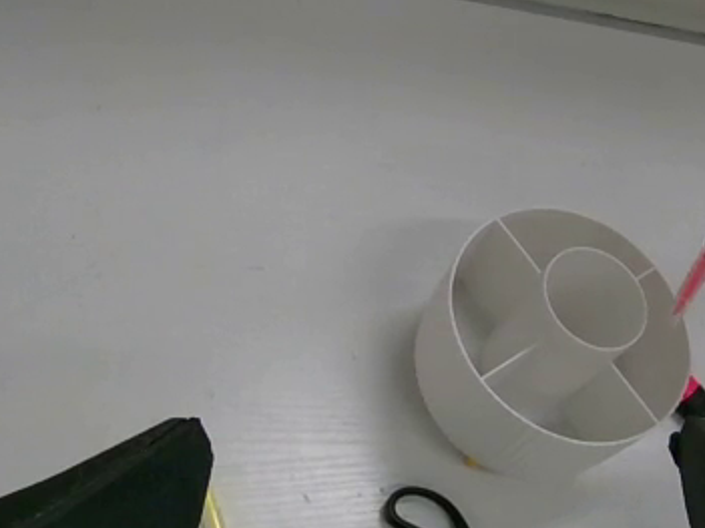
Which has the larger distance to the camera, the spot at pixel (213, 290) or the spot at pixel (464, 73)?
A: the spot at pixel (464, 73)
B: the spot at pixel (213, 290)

A

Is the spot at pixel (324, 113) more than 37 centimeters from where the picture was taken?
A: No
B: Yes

B

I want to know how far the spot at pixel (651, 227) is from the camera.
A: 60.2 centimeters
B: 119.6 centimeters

A

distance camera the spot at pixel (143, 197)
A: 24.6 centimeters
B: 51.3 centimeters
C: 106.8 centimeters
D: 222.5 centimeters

B

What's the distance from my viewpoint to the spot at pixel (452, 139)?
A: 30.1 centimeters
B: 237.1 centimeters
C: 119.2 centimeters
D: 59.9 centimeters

D

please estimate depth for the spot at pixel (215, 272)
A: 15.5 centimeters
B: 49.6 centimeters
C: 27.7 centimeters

B

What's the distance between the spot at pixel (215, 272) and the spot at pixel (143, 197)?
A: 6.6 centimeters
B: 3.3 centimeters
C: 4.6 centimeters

A

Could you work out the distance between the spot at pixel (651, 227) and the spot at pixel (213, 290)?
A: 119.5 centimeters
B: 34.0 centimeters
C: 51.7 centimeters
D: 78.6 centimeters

B

